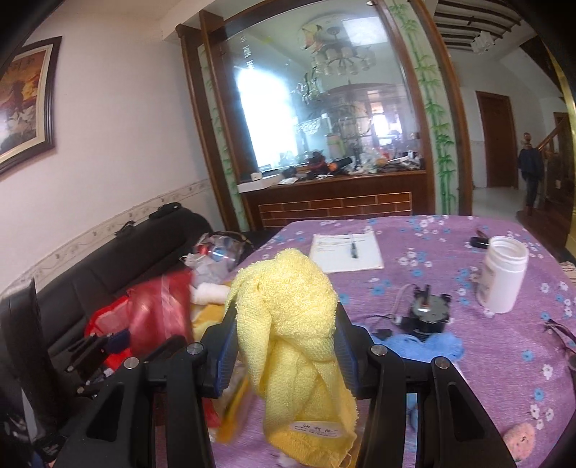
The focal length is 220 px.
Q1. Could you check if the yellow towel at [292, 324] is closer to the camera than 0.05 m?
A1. no

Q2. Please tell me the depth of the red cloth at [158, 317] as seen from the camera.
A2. 16.9 cm

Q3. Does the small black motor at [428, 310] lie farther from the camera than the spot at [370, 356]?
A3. yes

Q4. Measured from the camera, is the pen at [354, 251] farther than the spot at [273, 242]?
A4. no

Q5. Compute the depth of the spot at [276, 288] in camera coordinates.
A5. 10.7 cm

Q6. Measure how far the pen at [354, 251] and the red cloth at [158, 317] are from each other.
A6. 45.9 cm

